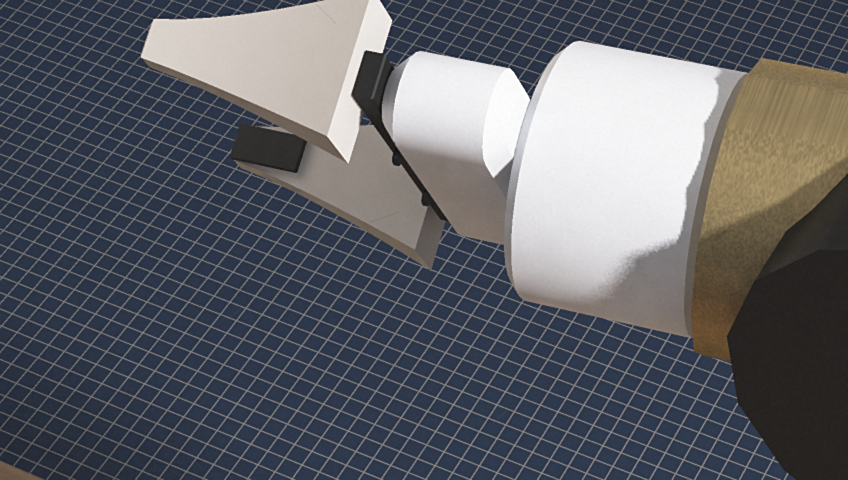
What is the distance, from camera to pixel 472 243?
2.02 m

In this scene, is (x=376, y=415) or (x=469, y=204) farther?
(x=376, y=415)

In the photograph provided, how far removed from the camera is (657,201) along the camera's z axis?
59.4 centimetres

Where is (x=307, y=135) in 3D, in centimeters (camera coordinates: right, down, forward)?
(-2.9, -2.6, 60.7)

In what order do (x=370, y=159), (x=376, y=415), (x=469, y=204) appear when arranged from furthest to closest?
1. (x=376, y=415)
2. (x=370, y=159)
3. (x=469, y=204)

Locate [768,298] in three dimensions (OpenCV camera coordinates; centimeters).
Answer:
(8.1, 1.4, 57.1)

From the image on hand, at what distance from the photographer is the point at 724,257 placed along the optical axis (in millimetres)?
586

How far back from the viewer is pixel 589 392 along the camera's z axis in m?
1.90

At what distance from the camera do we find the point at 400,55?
2.18 meters

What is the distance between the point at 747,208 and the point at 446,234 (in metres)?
1.44

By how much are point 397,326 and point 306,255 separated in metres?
0.11

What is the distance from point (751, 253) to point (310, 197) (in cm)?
16.0

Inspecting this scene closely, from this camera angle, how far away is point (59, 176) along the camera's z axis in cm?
207.8

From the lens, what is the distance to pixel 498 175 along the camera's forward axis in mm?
612

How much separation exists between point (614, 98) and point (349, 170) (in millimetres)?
112

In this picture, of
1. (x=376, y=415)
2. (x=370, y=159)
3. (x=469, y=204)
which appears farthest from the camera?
(x=376, y=415)

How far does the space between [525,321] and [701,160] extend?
4.472 ft

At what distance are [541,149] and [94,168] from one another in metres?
1.51

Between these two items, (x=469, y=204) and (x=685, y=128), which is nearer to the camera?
(x=685, y=128)

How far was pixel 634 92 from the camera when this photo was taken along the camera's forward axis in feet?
1.99

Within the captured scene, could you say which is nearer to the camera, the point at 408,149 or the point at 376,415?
the point at 408,149

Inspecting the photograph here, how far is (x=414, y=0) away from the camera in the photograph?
2234 millimetres

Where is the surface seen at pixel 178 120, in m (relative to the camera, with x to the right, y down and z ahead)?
(-0.216, -0.105, 2.125)
